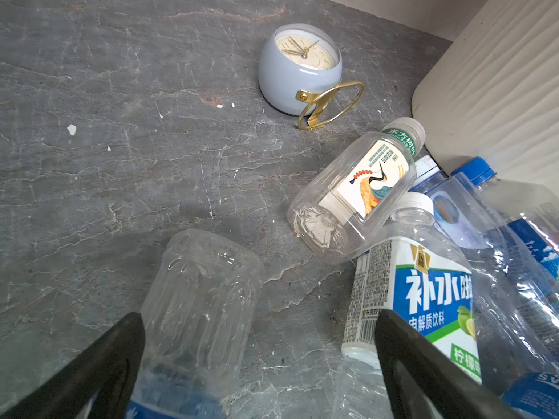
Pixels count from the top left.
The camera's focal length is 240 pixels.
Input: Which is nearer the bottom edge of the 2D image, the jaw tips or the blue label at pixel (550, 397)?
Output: The blue label at pixel (550, 397)
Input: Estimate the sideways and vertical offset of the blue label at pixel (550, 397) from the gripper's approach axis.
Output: Right 18.9 centimeters / down 9.7 centimeters
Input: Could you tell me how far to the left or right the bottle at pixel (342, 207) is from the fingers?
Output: Right 5.6 centimeters
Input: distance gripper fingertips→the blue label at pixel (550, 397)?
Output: 21.4 centimeters
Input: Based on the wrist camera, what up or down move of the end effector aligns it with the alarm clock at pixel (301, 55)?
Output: Up 9.0 centimeters
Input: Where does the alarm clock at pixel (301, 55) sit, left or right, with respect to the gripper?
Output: Right
